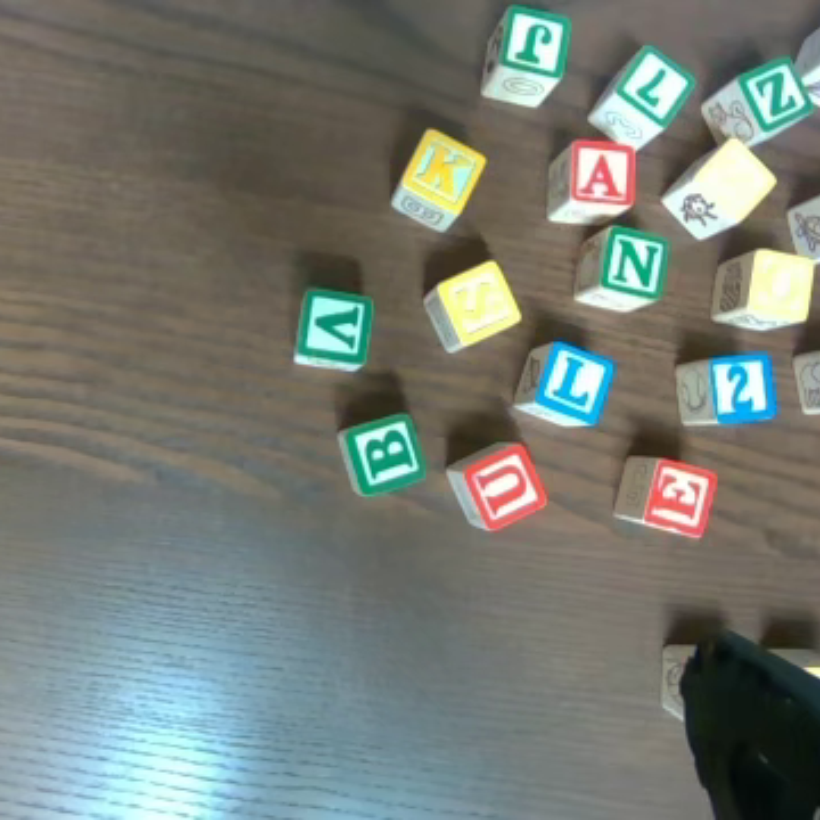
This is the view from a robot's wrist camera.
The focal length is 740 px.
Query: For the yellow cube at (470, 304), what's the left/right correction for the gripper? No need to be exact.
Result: Right 7 centimeters
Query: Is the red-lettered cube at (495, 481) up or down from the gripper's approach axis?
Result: Down
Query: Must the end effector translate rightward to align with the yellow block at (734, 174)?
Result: Yes
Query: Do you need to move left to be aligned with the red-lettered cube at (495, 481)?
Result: No
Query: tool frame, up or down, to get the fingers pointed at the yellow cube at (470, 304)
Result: Down
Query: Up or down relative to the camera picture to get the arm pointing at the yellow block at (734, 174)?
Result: Up
